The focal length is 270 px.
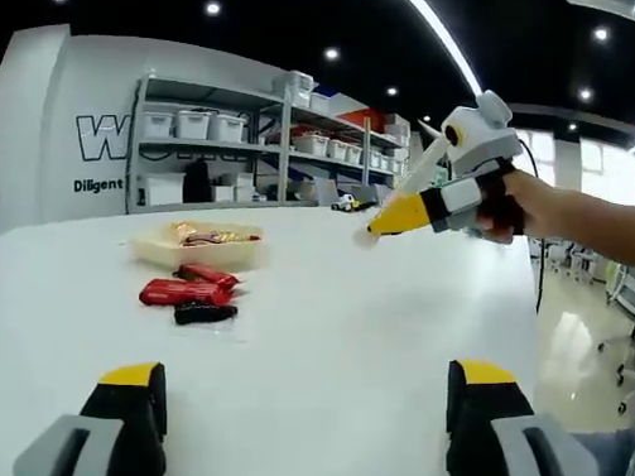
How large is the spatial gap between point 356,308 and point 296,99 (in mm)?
2933

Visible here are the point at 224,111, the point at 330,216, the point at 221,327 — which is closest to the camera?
the point at 221,327

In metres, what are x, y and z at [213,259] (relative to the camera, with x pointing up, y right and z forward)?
(-0.025, -0.123, 0.300)

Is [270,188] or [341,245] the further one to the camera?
[270,188]

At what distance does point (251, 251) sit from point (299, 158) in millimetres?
2822

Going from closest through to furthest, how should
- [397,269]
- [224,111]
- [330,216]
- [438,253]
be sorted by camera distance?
[397,269] < [438,253] < [330,216] < [224,111]

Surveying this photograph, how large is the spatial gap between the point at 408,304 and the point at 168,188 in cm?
230.9

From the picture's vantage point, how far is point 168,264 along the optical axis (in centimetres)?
28.3

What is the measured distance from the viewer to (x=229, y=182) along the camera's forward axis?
2622mm

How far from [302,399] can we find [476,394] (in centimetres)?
8.6

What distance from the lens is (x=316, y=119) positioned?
307.0 centimetres

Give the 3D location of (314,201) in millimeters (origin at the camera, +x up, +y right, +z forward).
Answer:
(401, -27, 2908)

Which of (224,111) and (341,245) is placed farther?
(224,111)

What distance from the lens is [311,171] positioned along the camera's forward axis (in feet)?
11.312

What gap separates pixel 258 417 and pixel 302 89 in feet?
10.324

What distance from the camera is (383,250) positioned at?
49.7 centimetres

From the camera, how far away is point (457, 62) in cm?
232.1

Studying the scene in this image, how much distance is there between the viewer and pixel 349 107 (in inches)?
155.39

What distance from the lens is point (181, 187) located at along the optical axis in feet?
7.142

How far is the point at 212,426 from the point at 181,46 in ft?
10.994

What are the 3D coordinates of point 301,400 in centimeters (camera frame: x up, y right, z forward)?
(-8.3, -0.8, 11.8)

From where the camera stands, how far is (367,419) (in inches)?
4.17

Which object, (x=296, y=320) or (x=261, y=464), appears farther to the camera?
(x=296, y=320)
